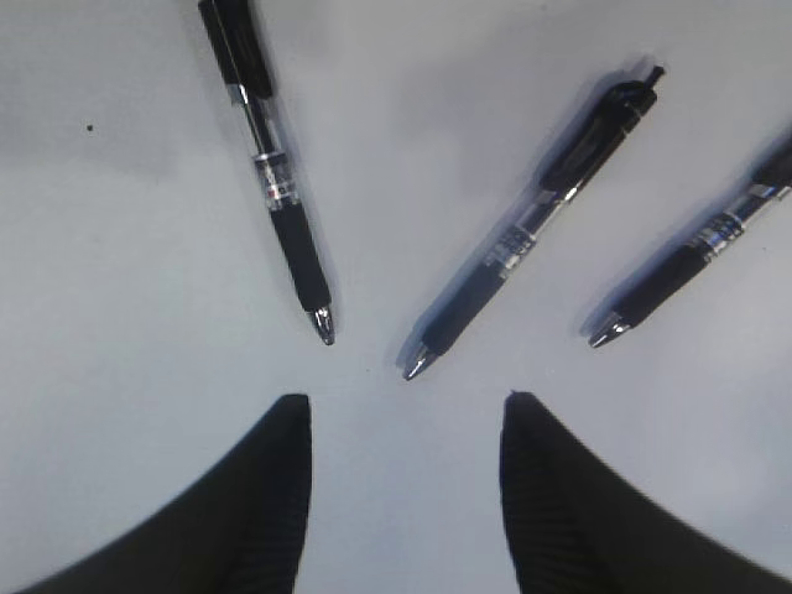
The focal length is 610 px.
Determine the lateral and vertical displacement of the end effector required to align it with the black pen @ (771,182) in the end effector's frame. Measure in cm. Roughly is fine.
14 cm to the right, 2 cm up

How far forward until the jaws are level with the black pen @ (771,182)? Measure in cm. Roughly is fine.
Around 13 cm

